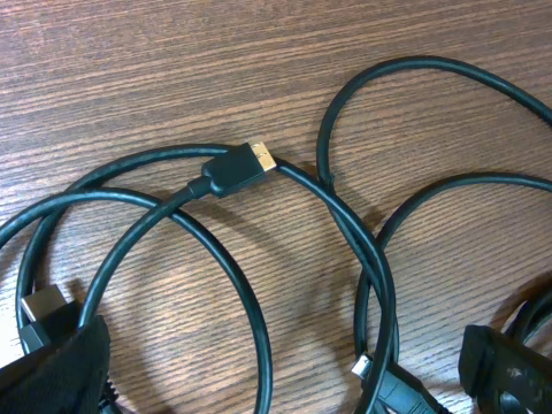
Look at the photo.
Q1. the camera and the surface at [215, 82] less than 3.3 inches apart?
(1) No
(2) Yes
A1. (1) No

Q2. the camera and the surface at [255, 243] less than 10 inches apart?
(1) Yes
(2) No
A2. (1) Yes

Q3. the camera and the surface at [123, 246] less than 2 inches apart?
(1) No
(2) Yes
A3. (1) No

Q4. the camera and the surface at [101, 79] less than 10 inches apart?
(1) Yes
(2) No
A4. (1) Yes

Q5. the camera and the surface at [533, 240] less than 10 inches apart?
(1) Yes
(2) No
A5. (1) Yes

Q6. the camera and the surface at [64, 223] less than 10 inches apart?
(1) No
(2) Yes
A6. (2) Yes

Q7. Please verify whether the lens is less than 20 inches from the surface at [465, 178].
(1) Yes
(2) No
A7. (1) Yes

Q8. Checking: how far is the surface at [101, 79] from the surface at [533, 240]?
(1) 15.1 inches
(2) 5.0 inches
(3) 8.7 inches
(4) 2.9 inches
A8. (3) 8.7 inches

